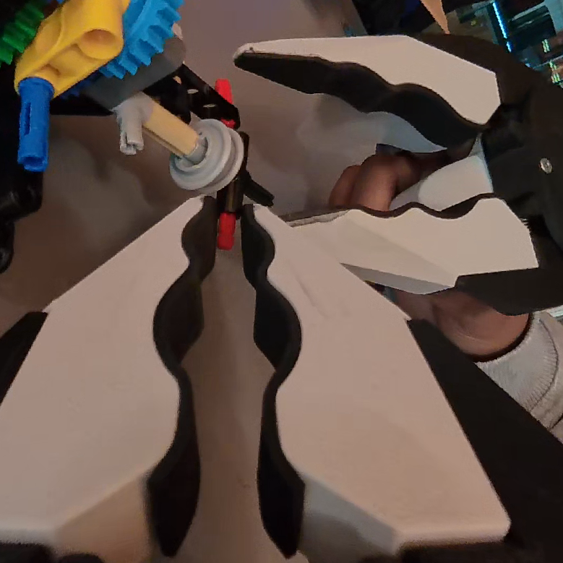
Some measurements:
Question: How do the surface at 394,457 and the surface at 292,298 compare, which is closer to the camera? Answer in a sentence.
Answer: Out of the surface at 394,457 and the surface at 292,298, closest to the camera is the surface at 394,457.

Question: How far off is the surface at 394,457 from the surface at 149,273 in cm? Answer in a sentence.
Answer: The segment joining the surface at 149,273 and the surface at 394,457 has a length of 5.3 cm.

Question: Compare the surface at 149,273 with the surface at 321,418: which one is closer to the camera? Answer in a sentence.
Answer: From the camera's viewpoint, the closer of the surface at 149,273 and the surface at 321,418 is the surface at 321,418.

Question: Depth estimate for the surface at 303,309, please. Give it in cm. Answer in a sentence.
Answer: The surface at 303,309 is at a depth of 9.8 cm.

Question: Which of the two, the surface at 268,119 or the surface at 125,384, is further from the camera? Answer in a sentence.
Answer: For the surface at 268,119 versus the surface at 125,384, the deeper object is the surface at 268,119.

